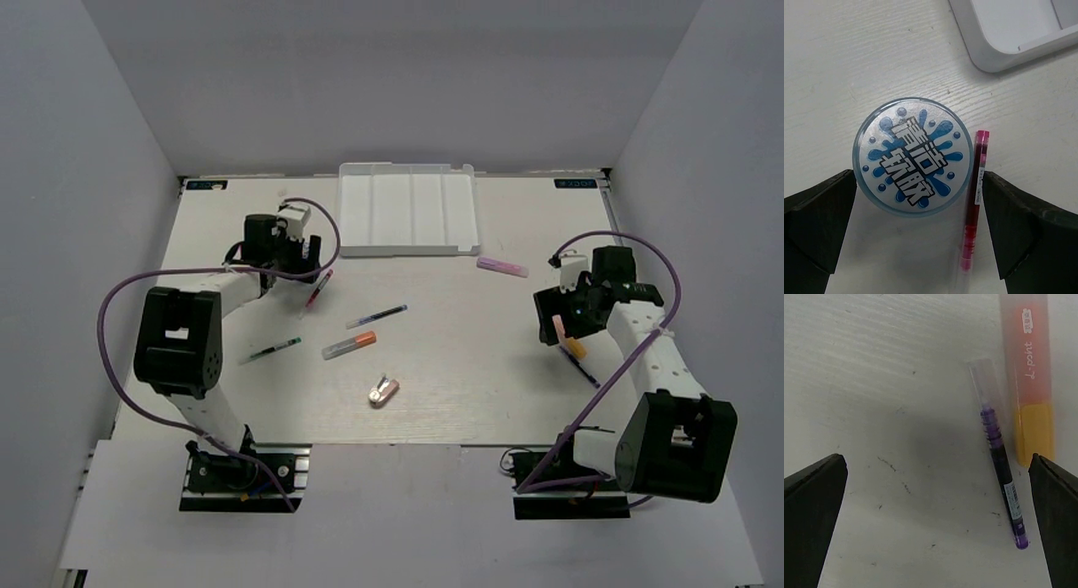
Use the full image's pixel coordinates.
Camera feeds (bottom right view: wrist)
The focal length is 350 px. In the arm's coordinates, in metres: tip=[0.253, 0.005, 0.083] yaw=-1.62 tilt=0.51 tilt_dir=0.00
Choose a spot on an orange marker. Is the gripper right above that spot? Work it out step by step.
Orange marker: at (1028, 365)
Going straight down, the gripper lands at: (946, 406)
Gap right in the picture ≈ 0.047 m
Gap up in the picture ≈ 0.028 m
Picture right, in the arm's axes = (cos(yaw), sin(yaw)) = (cos(-1.62), sin(-1.62)) = (-0.049, -0.999)
Picture up, in the arm's axes = (-sin(yaw), cos(yaw)) = (0.999, -0.049)
Move = gap right * picture right + gap up * picture up = 0.047 * (-0.049, -0.999) + 0.028 * (0.999, -0.049) = (0.026, -0.048) m
New position = tip + move = (0.253, 0.005) + (0.026, -0.048) = (0.279, -0.043) m
Distance to move = sqrt(0.026^2 + (-0.048)^2) = 0.055 m
Lined up (within 0.02 m)? 0.055 >= 0.02, so no
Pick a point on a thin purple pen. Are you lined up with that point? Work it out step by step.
Thin purple pen: at (1001, 467)
Going straight down, the gripper lands at: (946, 406)
Gap right in the picture ≈ 0.036 m
Gap up in the picture ≈ -0.039 m
Picture right, in the arm's axes = (cos(yaw), sin(yaw)) = (cos(-1.62), sin(-1.62)) = (-0.049, -0.999)
Picture up, in the arm's axes = (-sin(yaw), cos(yaw)) = (0.999, -0.049)
Move = gap right * picture right + gap up * picture up = 0.036 * (-0.049, -0.999) + (-0.039) * (0.999, -0.049) = (-0.041, -0.034) m
New position = tip + move = (0.253, 0.005) + (-0.041, -0.034) = (0.212, -0.029) m
Distance to move = sqrt((-0.041)^2 + (-0.034)^2) = 0.053 m
Lined up (within 0.02 m)? 0.053 >= 0.02, so no
